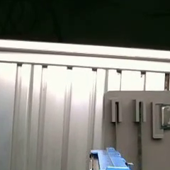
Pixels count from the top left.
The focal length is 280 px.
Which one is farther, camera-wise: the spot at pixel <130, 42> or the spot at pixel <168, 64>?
The spot at pixel <130, 42>, it's more distant.

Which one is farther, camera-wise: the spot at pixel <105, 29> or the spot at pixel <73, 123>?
The spot at pixel <105, 29>, it's more distant.

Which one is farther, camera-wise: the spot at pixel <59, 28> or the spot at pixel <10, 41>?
The spot at pixel <59, 28>, it's more distant.

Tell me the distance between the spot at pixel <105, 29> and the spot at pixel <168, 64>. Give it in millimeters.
Estimated: 901 mm.

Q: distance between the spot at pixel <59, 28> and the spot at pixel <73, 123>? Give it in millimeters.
Around 948 mm, point to point.

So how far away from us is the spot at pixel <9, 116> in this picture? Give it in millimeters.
Close to 446 mm.

